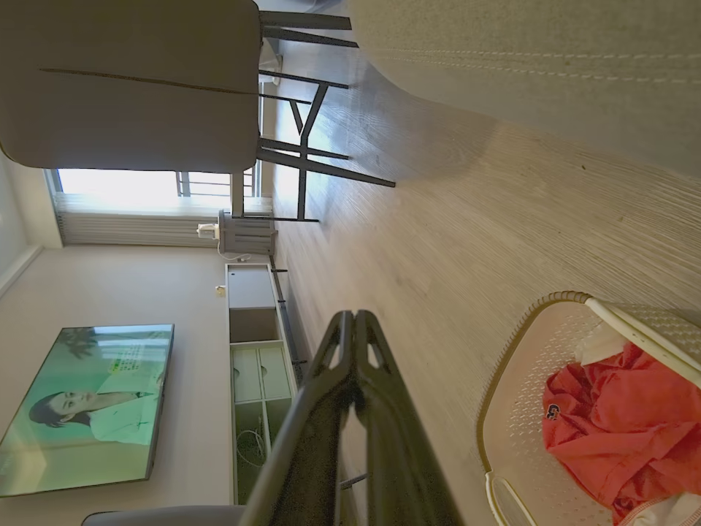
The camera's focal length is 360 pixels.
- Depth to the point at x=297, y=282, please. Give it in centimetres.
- 273.4 centimetres.
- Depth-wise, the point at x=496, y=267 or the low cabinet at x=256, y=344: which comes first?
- Closer: the point at x=496, y=267
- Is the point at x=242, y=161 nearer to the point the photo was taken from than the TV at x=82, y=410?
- Yes.
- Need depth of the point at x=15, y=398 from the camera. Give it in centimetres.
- The depth is 212.7 centimetres.
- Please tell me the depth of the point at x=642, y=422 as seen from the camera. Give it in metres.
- About 0.366 metres.
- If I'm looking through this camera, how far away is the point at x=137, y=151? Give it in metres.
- It's roughly 0.834 metres from the lens.
